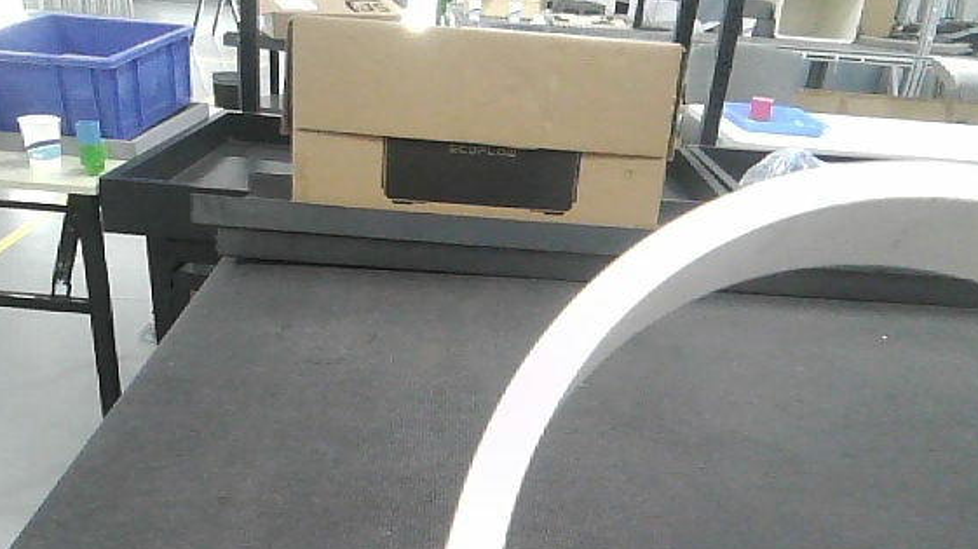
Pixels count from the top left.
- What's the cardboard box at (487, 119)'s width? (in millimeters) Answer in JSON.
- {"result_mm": 217}
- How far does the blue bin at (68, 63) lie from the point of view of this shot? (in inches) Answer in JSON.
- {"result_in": 61.8}
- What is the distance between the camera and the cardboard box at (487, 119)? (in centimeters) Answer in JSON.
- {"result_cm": 104.5}
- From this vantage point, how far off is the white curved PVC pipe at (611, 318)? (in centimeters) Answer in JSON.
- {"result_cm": 13.3}
